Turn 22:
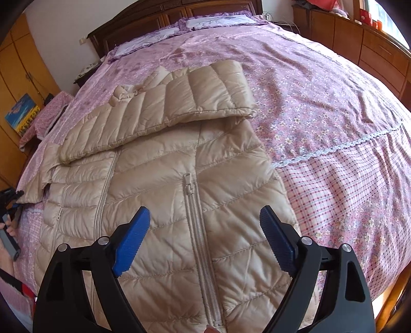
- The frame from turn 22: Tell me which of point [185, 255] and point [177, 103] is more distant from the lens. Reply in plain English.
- Point [177, 103] sits farther back.
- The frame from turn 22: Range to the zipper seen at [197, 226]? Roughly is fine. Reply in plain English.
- It's 13 cm away.
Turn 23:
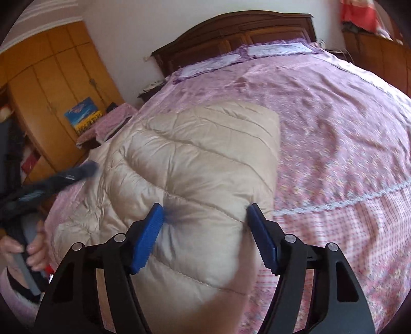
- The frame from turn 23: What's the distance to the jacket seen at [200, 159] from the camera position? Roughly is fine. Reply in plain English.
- Depth: 13 cm.
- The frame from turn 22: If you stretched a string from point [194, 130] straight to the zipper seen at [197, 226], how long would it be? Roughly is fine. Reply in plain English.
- About 12 cm.
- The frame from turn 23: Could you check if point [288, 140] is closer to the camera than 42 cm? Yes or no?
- yes
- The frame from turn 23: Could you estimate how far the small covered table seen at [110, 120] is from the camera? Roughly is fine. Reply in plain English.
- The camera is 143 cm from the small covered table seen at [110, 120].
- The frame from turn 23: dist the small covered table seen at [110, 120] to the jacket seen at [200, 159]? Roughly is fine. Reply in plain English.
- I'd say 171 cm.
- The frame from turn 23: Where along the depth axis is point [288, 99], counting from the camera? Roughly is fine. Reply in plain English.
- The depth is 38 cm.
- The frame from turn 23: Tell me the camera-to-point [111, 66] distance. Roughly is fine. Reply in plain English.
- I'd estimate 178 cm.
